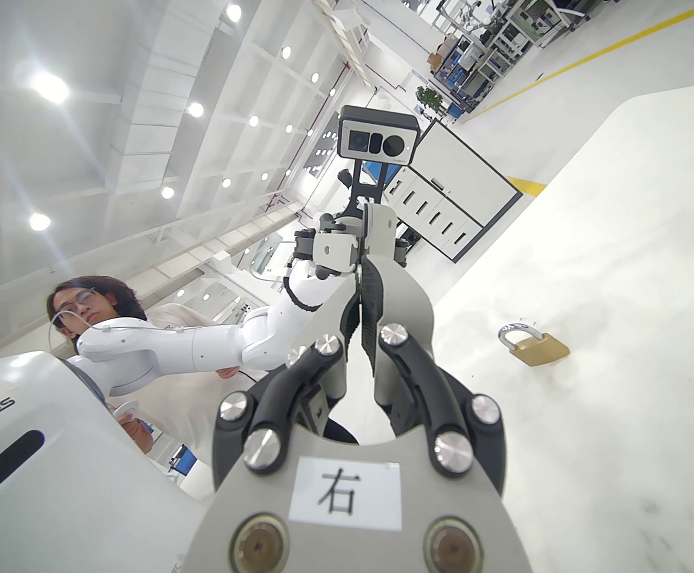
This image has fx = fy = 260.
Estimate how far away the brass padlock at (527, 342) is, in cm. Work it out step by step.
Physical span: about 5.8 cm
Edges: (504, 326), (554, 360)
Span in pixels = sqrt((554 - 504)^2 + (360 - 326)^2) = 60 px
Distance from the camera = focal length * physical span / span in pixels = 260 * 5.8 / 60 = 25.1 cm
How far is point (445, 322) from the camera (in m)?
0.468
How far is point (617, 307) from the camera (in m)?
0.216
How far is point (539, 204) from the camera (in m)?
0.408
